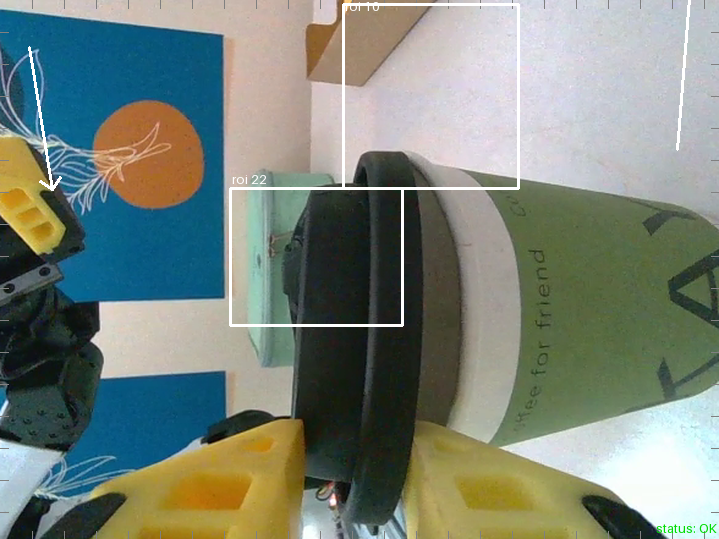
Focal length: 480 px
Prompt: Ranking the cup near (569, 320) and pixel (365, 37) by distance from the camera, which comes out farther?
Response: pixel (365, 37)

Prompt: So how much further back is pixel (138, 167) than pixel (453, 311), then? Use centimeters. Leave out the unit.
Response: 62.3

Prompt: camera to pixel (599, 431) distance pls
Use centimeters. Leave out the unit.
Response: 20.2

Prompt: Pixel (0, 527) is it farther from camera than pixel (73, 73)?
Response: nope

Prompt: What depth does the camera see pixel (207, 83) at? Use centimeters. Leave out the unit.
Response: 73.6

